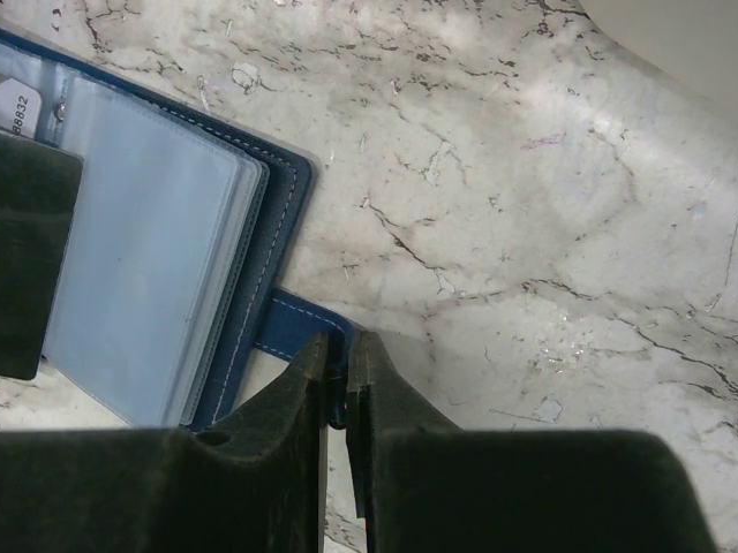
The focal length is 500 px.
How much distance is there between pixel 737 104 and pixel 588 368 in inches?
2.96

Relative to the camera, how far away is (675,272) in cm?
13.0

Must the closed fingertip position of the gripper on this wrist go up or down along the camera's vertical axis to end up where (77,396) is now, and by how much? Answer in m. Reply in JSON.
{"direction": "down", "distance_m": 0.025}

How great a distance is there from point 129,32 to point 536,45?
112 millimetres

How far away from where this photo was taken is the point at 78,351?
0.164 m

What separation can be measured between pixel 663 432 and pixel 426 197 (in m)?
0.096

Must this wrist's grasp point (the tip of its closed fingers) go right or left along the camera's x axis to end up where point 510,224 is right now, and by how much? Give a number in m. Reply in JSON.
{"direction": "right", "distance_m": 0.046}

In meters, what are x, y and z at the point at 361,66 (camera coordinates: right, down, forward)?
(-0.002, -0.056, 0.132)

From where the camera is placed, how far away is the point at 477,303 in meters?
0.143

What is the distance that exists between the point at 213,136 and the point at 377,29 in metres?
0.052

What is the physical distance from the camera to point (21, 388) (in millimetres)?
187

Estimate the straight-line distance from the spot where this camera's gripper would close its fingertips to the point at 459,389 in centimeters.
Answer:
3.8

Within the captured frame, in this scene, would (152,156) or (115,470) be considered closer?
(115,470)

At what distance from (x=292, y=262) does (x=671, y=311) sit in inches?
4.19

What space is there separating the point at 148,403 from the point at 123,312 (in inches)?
1.19

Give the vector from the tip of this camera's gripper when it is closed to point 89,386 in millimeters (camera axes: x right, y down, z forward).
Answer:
(-86, 18, 17)

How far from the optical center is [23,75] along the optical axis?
0.142m

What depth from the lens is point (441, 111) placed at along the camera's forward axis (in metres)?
0.131

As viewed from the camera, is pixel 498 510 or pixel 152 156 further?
pixel 152 156

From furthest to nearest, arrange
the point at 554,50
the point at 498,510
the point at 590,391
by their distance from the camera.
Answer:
1. the point at 590,391
2. the point at 554,50
3. the point at 498,510

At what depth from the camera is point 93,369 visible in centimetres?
16.3

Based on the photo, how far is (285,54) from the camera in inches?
5.32

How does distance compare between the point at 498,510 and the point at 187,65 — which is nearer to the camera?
the point at 498,510

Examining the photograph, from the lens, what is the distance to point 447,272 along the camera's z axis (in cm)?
14.2

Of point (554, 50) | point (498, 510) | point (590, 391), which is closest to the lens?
point (498, 510)

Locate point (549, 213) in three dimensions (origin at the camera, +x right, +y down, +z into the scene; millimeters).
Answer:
(48, -17, 133)

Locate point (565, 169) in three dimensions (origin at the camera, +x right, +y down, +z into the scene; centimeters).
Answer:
(5.1, -2.7, 12.9)
